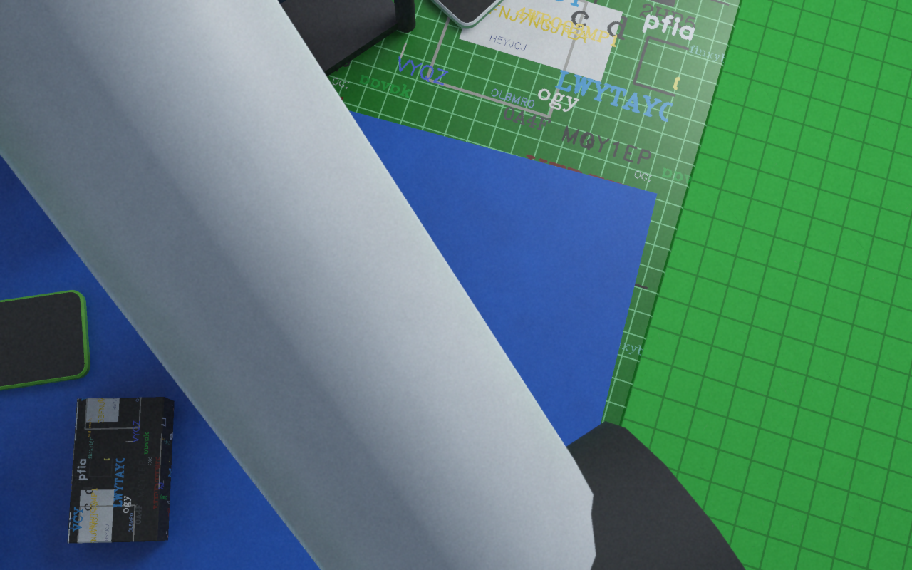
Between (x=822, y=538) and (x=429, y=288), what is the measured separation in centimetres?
138.6

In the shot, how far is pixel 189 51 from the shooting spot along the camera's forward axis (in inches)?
8.31

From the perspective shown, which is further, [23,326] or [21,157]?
[23,326]

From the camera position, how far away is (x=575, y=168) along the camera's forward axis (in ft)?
2.522

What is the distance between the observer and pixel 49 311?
0.728 metres

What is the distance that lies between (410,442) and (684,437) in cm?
131.6

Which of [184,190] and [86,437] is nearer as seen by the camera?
[184,190]

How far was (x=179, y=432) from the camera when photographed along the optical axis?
0.717 meters

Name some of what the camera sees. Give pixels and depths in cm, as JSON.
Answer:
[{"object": "box", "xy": [121, 470], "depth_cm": 68.3}]

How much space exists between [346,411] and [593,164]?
56.9cm

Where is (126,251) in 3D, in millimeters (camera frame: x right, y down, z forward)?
(-76, -8, 222)

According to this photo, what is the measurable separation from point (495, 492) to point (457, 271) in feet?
1.655

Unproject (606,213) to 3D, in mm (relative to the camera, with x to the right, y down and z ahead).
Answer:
(118, -56, 759)

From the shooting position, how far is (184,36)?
8.30 inches

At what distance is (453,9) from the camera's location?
79.0 centimetres

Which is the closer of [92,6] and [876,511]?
[92,6]

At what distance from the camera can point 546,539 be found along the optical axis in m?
0.255

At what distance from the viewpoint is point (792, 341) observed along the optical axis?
1.523m
